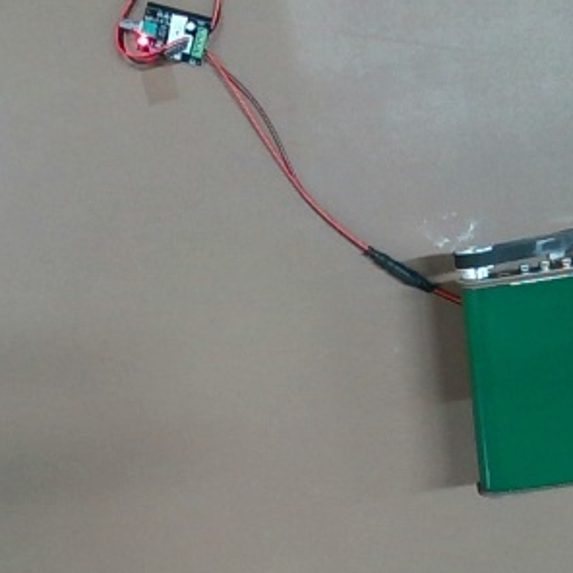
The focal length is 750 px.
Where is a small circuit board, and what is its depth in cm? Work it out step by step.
Position in the image: (165, 26)
Edges: (139, 26), (205, 42)
Size in the image = √((205 - 139)² + (42 - 26)²) = 68 px
Real size ≈ 4.9 cm
Distance = focal length · real size / size in the image = 750 · 4.9 / 68 = 54.0 cm
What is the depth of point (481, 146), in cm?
56.3
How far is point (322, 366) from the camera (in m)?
0.594
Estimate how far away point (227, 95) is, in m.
0.561
